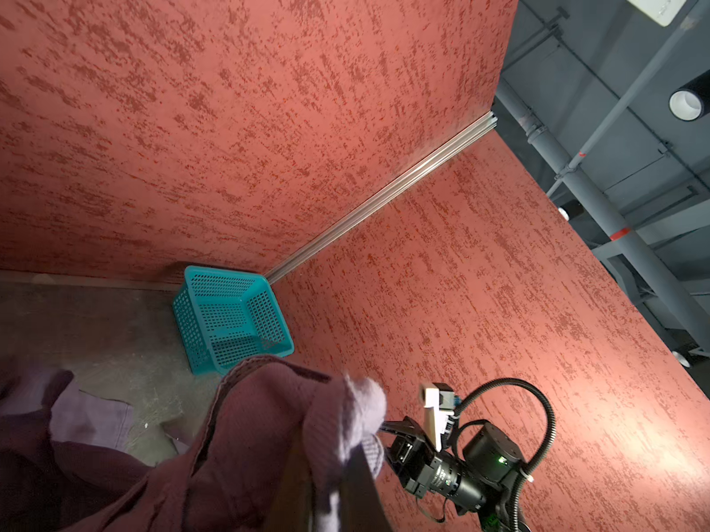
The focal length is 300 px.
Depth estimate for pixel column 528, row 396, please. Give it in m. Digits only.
0.81
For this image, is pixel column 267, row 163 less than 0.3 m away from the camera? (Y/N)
N
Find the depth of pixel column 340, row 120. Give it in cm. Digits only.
57
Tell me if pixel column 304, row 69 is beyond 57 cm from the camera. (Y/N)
N
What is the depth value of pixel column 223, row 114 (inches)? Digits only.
17
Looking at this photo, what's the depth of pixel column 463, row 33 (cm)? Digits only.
55
